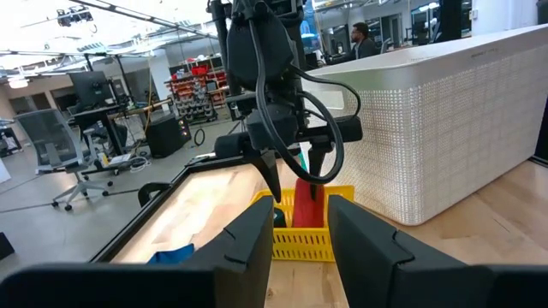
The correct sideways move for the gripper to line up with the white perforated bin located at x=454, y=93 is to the right.
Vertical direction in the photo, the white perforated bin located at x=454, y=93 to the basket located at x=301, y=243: down.
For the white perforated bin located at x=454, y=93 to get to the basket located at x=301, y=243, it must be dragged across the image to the left.
